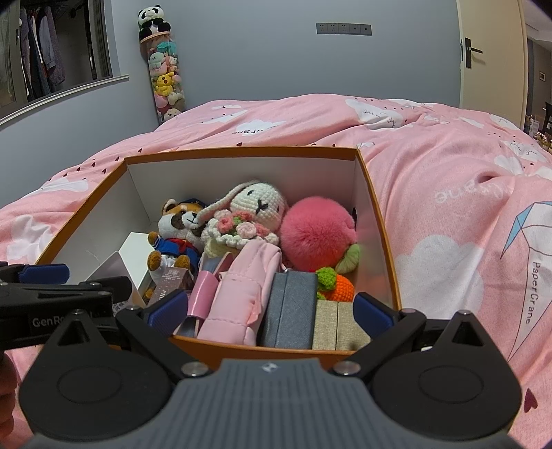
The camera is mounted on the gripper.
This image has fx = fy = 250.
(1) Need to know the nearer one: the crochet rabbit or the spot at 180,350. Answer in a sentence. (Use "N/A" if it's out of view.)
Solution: In the comparison between the crochet rabbit and the spot at 180,350, the closer to the camera is the spot at 180,350.
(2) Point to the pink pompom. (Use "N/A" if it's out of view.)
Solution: 316,231
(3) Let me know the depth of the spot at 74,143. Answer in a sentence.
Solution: The camera sees the spot at 74,143 at a depth of 1194 millimeters.
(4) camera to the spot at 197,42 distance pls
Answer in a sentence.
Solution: The spot at 197,42 lies at roughly 1668 millimeters from the camera.
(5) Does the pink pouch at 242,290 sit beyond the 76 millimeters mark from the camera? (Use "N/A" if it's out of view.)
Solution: Yes.
